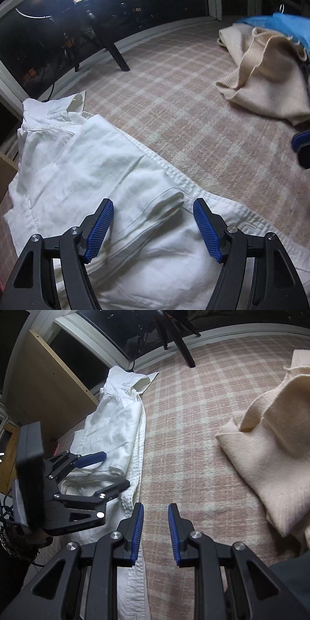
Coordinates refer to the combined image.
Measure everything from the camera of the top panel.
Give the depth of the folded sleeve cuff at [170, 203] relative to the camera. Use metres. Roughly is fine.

0.12 m

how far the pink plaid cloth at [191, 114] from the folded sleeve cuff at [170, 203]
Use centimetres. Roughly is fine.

14 cm

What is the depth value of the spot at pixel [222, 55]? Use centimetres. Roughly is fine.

29 cm

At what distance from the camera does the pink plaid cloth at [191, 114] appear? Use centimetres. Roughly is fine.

21 cm

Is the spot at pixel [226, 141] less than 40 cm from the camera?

yes

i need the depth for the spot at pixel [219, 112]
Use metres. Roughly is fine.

0.21 m

